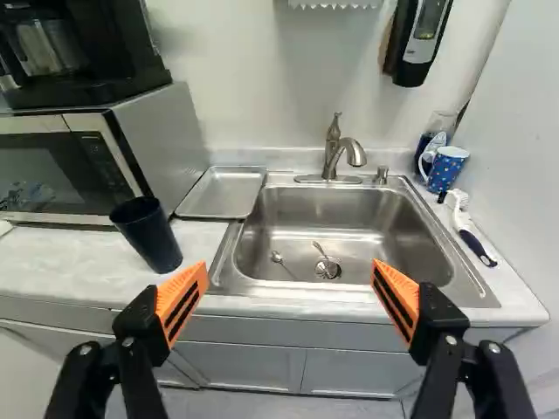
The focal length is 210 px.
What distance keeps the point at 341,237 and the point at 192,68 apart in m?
0.81

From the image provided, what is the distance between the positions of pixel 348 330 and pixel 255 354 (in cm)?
29.6

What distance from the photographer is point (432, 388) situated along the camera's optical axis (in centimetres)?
8.4

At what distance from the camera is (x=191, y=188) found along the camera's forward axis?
73.2cm

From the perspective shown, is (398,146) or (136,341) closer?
(136,341)

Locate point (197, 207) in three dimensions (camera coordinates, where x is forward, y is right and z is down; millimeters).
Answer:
(691, -296, -39)

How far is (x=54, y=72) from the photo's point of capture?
0.46m

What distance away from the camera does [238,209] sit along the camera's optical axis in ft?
2.25

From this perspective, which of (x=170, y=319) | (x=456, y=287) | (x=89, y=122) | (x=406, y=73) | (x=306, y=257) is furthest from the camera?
(x=306, y=257)

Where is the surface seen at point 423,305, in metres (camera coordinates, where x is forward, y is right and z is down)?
(0.120, 0.078, 0.050)

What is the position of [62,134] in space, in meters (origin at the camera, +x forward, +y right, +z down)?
(0.416, -0.462, -0.174)

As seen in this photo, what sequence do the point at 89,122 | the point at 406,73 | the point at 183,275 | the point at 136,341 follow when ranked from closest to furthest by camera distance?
the point at 136,341, the point at 183,275, the point at 89,122, the point at 406,73

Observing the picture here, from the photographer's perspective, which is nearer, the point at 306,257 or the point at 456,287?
the point at 456,287

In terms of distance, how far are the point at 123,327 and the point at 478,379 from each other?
0.591 feet

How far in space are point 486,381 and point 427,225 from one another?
62.3 centimetres

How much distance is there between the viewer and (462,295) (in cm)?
44.9

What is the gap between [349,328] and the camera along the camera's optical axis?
0.47m

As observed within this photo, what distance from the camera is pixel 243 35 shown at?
0.64m

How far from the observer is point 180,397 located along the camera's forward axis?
3.161 feet

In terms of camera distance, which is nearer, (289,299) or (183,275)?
(183,275)

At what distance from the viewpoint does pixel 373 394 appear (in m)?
0.87

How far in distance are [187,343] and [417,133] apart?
3.408ft

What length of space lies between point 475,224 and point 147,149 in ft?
3.02
